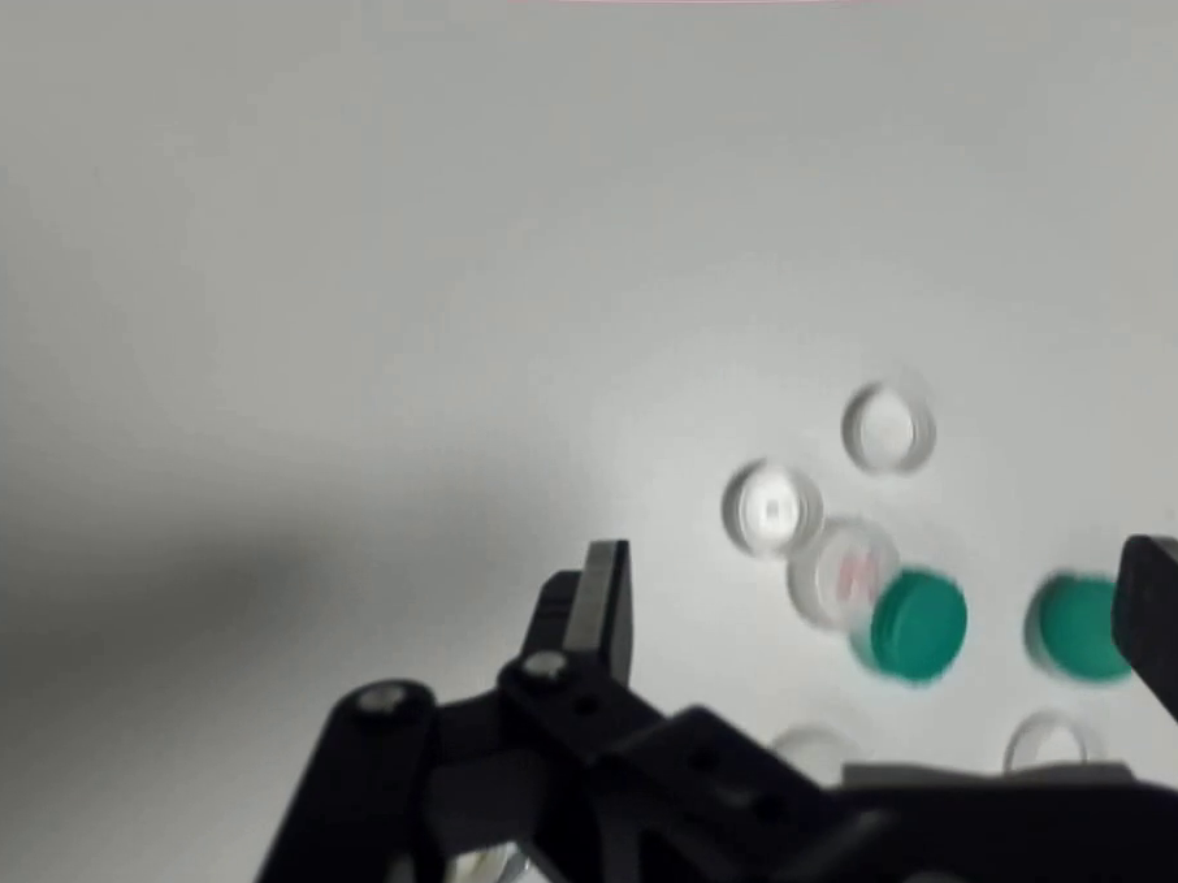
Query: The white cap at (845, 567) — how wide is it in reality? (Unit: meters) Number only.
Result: 0.033
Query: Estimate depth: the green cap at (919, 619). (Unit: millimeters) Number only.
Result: 313
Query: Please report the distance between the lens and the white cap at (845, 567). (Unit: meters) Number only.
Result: 0.312
